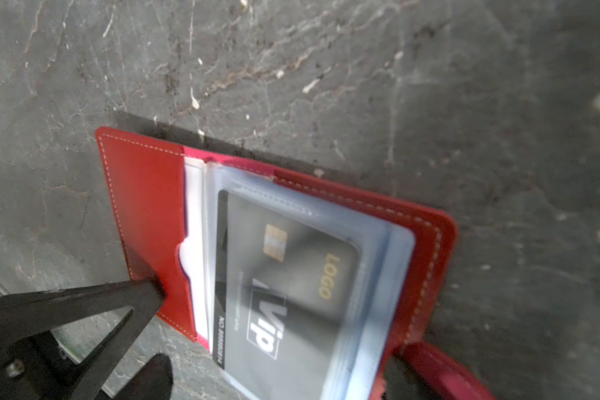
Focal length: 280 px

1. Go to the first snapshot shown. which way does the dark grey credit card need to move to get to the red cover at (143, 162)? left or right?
Left.
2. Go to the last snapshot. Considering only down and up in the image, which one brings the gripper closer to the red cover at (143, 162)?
Up.
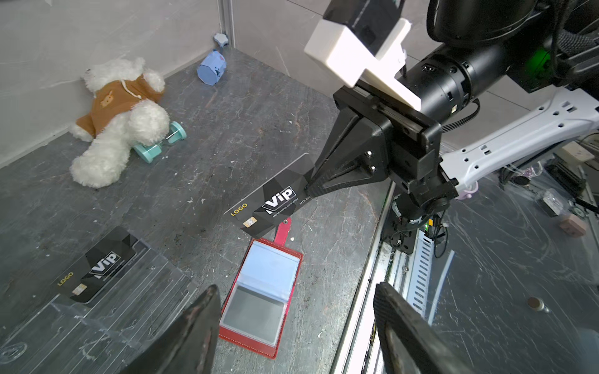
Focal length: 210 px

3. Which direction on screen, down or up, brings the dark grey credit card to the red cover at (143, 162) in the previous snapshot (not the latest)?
Up.
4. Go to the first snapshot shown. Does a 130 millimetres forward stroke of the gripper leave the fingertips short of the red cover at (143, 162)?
No.
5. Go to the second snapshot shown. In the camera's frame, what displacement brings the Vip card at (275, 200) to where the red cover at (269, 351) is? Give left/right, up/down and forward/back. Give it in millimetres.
25 millimetres to the left; 234 millimetres down; 139 millimetres forward.
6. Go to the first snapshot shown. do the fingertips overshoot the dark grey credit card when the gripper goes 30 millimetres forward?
Yes.
